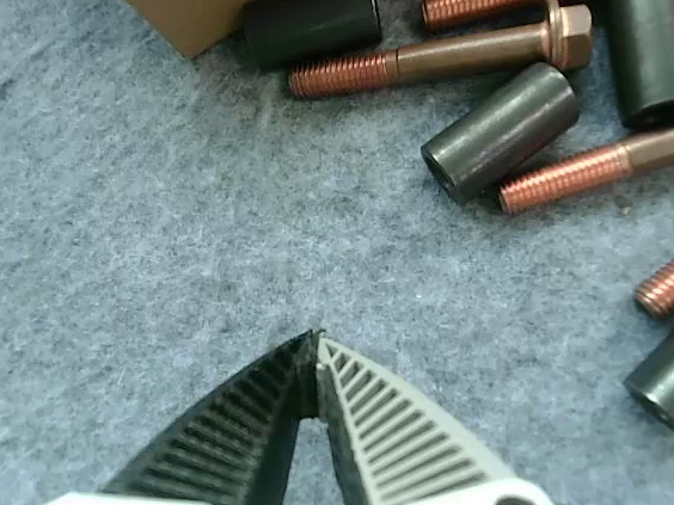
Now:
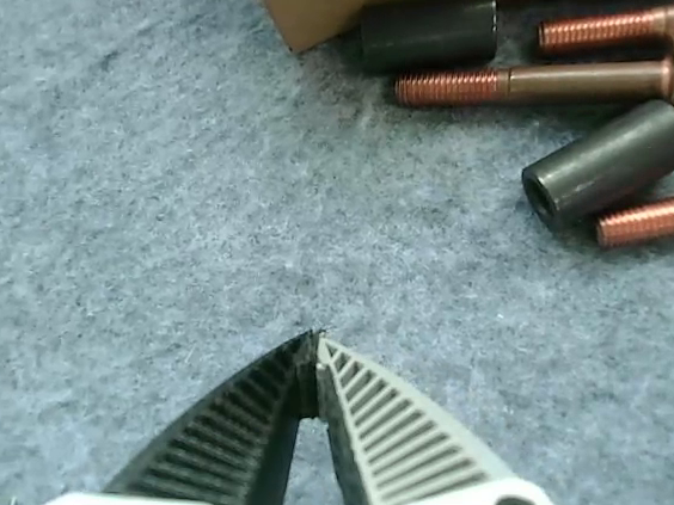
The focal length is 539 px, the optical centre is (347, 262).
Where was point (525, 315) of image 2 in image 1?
[442, 292]
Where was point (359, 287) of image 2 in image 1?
[279, 285]
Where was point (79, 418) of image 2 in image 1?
[20, 454]
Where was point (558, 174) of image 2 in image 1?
[451, 149]
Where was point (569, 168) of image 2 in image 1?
[460, 142]
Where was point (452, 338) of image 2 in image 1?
[375, 324]
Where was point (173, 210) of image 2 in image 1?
[88, 233]
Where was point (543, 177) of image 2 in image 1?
[436, 154]
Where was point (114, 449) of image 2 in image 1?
[58, 480]
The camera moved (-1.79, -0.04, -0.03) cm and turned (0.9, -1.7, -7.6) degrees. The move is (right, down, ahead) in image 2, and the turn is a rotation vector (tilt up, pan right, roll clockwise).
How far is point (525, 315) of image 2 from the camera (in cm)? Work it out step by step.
Same point in image 1: (442, 292)
Lens distortion: small
Corrected for the turn = (442, 292) rotated by (-0.9, 1.7, 7.6) degrees = (453, 314)
Disparity in x = 453 - 525 = -72 px
Pixels from centre = 453 - 347 = 106 px
Depth = (focal length · move right - pixels from centre · move ahead) / disparity = (539 · (-1.79) - 106 · (-0.03)) / (-72) = (-964.81 - (-3.18)) / (-72) = -961.63 / (-72) = 13.4 cm
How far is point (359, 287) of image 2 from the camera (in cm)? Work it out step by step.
Same point in image 1: (279, 285)
Lens distortion: small
Corrected for the turn = (279, 285) rotated by (-0.9, 1.7, 7.6) degrees = (292, 285)
Disparity in x = 292 - 359 = -67 px
Pixels from centre = 292 - 347 = -55 px
Depth = (focal length · move right - pixels from centre · move ahead) / disparity = (539 · (-1.79) - (-55) · (-0.03)) / (-67) = (-964.81 - 1.65) / (-67) = -966.46 / (-67) = 14.4 cm
